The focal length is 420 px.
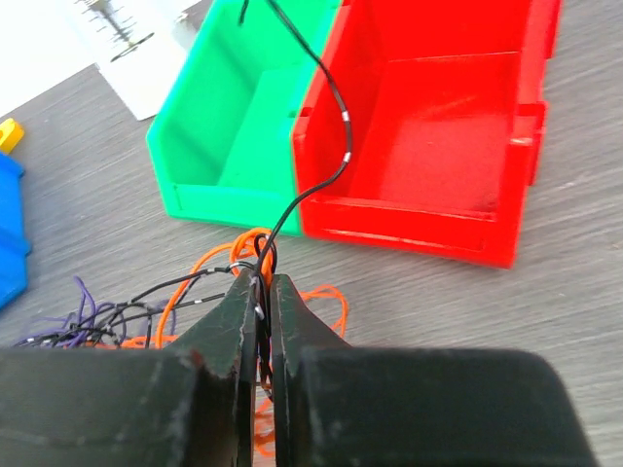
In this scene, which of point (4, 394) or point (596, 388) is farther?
point (596, 388)

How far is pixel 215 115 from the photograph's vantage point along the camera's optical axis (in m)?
0.343

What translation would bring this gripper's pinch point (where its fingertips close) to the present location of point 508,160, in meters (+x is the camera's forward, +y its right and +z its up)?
(0.049, 0.105, 0.050)

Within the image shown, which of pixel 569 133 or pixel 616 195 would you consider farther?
pixel 569 133

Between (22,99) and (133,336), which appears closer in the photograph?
(133,336)

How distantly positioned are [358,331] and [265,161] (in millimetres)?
161

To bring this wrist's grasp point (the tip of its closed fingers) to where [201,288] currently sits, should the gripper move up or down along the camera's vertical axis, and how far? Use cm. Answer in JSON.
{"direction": "down", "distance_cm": 2.5}

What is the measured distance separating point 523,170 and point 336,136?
0.115 m

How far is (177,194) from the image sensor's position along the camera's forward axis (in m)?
0.311

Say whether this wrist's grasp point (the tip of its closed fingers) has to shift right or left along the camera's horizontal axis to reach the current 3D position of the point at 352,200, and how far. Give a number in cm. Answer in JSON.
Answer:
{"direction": "right", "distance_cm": 4.0}

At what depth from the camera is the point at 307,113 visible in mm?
248

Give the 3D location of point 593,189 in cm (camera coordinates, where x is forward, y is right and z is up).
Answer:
(24.9, 15.7, 2.5)

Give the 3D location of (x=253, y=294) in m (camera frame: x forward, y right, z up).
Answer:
(0.118, -0.017, -0.017)

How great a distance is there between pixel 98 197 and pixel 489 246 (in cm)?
36.8

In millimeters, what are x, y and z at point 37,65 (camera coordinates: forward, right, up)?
(564, -391, 240)

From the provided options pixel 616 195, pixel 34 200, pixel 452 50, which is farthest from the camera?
pixel 34 200

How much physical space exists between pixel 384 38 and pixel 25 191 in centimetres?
43.9

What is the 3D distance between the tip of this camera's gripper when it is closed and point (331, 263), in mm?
142

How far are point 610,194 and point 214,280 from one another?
25.5 centimetres

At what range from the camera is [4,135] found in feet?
1.745

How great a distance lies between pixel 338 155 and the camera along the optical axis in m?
0.277

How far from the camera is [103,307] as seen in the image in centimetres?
34.2

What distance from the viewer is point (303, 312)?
104mm

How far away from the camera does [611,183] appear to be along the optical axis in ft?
0.810

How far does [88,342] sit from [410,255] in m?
0.260

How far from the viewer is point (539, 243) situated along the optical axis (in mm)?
246

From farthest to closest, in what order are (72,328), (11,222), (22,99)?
(22,99), (11,222), (72,328)
